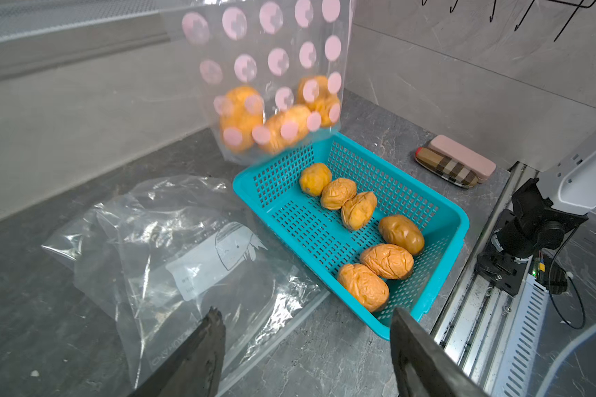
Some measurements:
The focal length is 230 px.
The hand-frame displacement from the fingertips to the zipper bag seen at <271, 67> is 2 in left, 3 in up and 11 in forward.
